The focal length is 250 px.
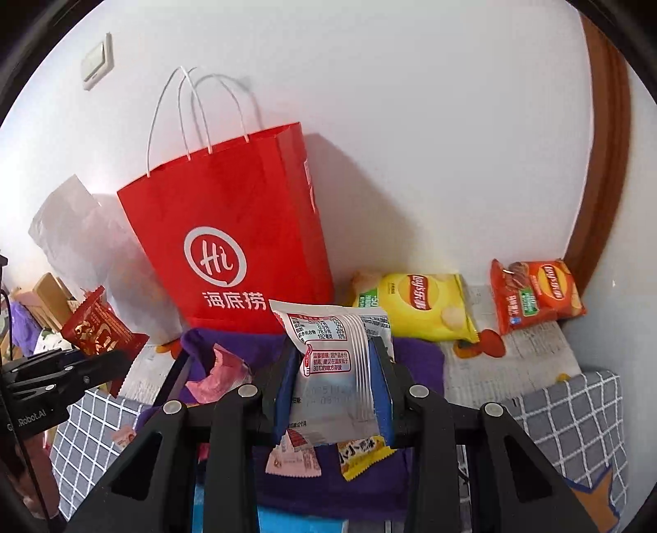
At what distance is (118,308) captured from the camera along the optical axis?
0.933 feet

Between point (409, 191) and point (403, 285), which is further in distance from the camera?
point (403, 285)

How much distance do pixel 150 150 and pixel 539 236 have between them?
64.3 centimetres

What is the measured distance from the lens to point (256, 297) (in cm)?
29.5

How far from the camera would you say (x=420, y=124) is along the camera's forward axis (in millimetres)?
250

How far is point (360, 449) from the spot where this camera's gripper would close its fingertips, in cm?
14.0

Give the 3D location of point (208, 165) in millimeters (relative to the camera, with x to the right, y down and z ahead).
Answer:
(-114, -104, 193)

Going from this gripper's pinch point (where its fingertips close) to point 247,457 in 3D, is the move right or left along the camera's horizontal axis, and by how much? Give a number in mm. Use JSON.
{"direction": "left", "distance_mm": 24}

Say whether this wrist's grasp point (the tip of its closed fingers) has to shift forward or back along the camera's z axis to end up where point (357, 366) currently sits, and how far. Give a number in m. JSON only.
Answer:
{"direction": "back", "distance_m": 0.025}

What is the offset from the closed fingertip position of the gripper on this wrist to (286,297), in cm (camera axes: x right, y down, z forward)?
(-5.7, -1.6, 16.0)

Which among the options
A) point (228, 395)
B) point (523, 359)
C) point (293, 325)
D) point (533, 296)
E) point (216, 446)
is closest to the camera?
point (216, 446)

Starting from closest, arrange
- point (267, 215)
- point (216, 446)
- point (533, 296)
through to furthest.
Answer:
point (216, 446) → point (267, 215) → point (533, 296)

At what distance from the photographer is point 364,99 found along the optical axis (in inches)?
9.29

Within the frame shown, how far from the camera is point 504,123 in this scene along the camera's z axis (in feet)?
0.741

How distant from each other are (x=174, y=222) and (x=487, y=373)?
1.380 feet

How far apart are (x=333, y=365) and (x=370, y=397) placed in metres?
0.024

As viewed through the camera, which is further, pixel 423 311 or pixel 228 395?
pixel 423 311

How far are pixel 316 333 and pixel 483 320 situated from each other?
334 mm

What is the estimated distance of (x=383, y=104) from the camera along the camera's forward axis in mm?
239

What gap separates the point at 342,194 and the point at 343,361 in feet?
0.860

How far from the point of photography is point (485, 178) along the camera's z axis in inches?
11.11

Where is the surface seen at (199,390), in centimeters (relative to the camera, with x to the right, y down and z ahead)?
(-15.3, 12.7, 23.8)

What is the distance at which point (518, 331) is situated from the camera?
307mm

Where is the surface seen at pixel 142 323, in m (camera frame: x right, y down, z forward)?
(-0.312, 0.072, 0.321)

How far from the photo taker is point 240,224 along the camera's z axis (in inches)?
9.19

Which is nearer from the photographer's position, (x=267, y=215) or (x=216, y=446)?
(x=216, y=446)

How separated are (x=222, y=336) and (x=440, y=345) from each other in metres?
0.307
